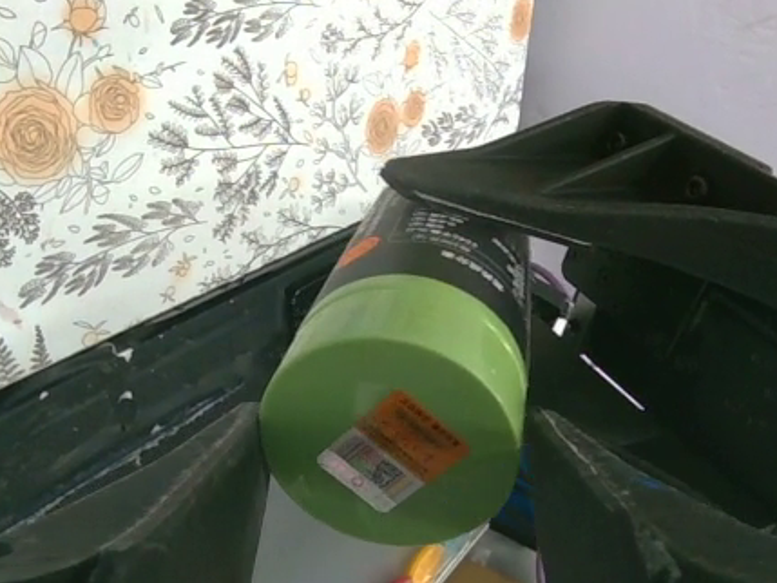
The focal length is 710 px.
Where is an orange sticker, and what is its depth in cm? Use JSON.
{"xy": [401, 424], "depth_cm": 12.7}
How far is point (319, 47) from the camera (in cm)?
42.5
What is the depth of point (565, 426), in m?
0.126
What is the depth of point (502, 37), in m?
0.613
